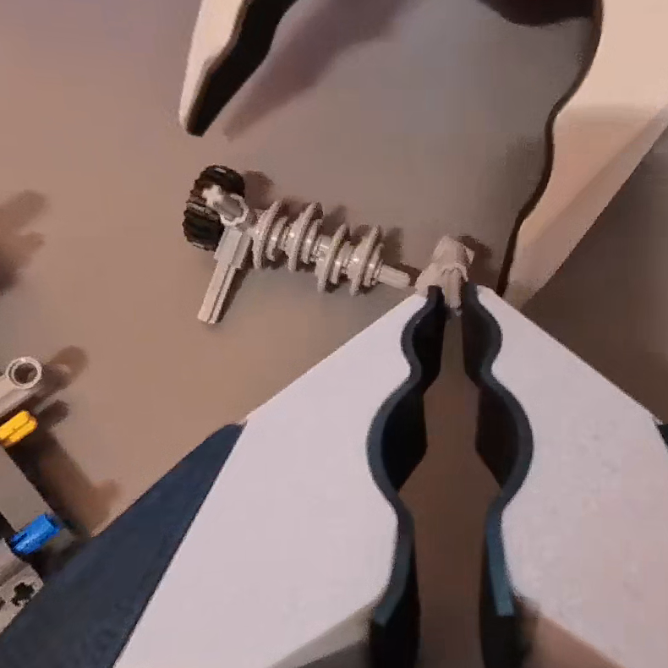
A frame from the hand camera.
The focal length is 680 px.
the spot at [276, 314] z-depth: 18.2 centimetres
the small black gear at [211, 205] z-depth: 16.9 centimetres
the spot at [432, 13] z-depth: 21.5 centimetres
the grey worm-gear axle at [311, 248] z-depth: 17.3 centimetres
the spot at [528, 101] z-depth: 20.5 centimetres
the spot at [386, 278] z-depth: 17.3 centimetres
